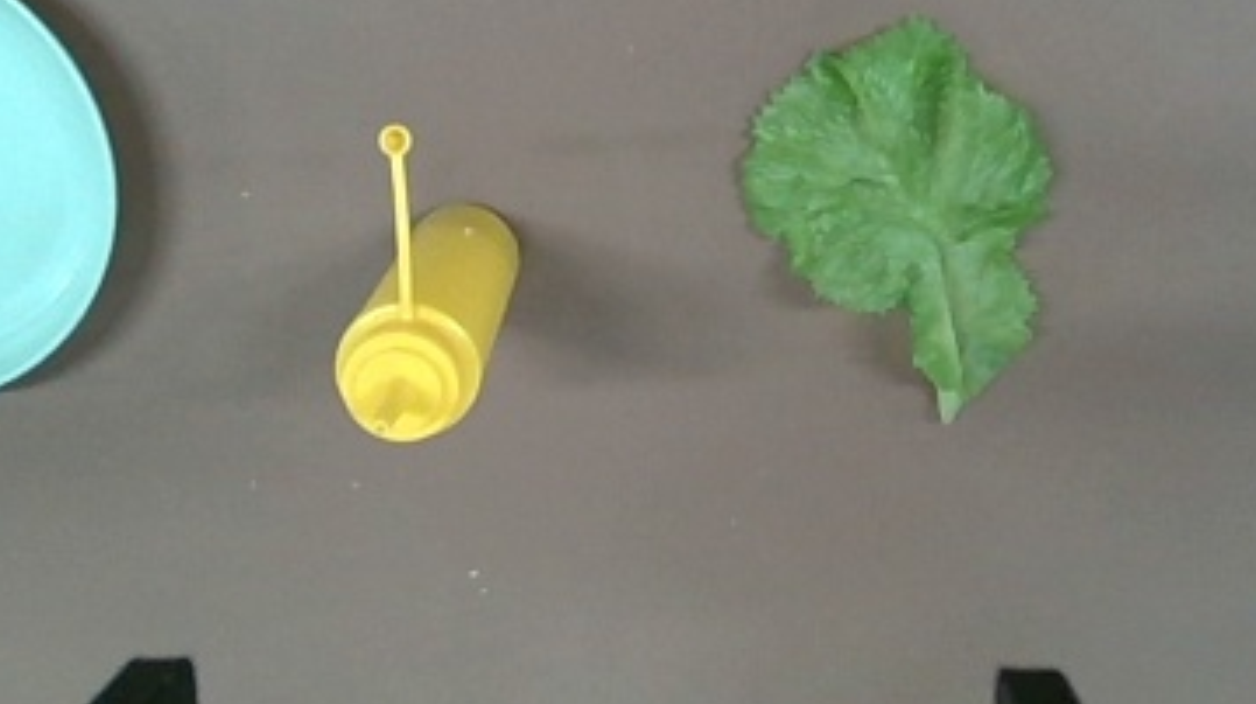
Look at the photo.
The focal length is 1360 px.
### Looking at this image, is the yellow squeeze bottle at pixel (428,323) placed to the right or the left of the crinkled green lettuce leaf at pixel (900,197)?
(A) left
(B) right
(A)

### To get to the crinkled green lettuce leaf at pixel (900,197), what vertical direction in the photo does the yellow squeeze bottle at pixel (428,323) need to move in?
(A) down
(B) up
(B)

### In terms of width, is the crinkled green lettuce leaf at pixel (900,197) larger than 340 mm?
(A) No
(B) Yes
(A)

